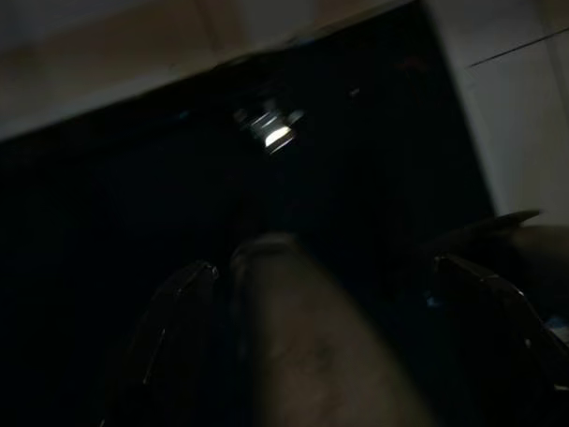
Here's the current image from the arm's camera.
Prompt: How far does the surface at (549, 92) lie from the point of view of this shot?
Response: ~69.8 cm

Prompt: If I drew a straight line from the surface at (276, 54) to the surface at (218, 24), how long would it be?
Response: ~10.2 cm

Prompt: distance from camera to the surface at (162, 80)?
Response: ~59.3 cm

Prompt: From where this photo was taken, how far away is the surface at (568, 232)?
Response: ~31.6 cm

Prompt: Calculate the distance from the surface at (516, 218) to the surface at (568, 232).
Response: ~5.2 cm

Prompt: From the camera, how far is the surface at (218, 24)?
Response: ~60.4 cm

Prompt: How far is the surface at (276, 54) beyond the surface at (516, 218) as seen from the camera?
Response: ~25.2 cm

